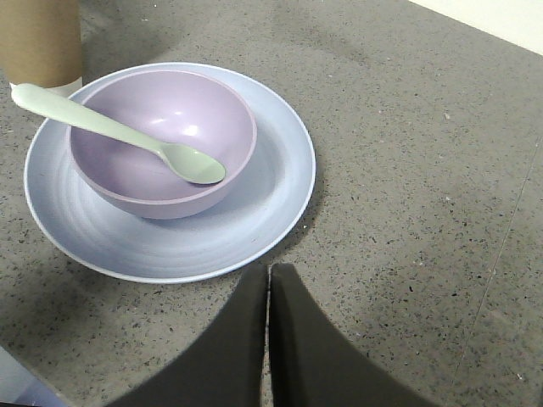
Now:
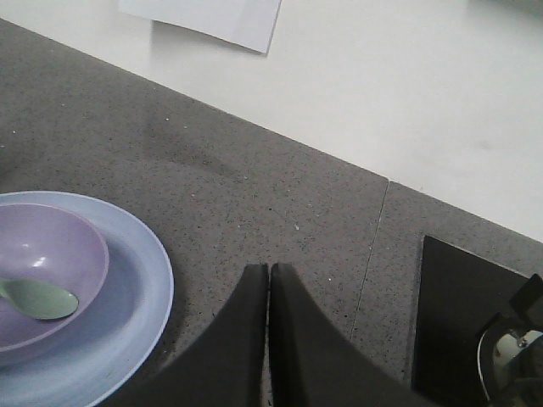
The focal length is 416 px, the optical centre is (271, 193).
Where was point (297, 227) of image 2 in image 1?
[447, 116]
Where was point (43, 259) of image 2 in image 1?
[195, 127]
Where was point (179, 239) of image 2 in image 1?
[317, 120]
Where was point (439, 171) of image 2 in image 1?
out of view
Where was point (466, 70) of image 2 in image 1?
out of view
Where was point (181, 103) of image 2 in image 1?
out of view
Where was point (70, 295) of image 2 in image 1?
[218, 164]
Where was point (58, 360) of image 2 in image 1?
[210, 221]
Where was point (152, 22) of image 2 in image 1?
out of view
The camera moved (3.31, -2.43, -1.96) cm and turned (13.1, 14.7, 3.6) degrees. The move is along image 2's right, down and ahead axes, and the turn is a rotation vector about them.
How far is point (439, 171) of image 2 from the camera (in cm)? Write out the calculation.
Same point in image 1: out of view, so can't triangulate
Depth ~ 61.5 cm
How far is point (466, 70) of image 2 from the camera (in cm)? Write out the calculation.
Same point in image 1: out of view, so can't triangulate
Depth ~ 53.3 cm
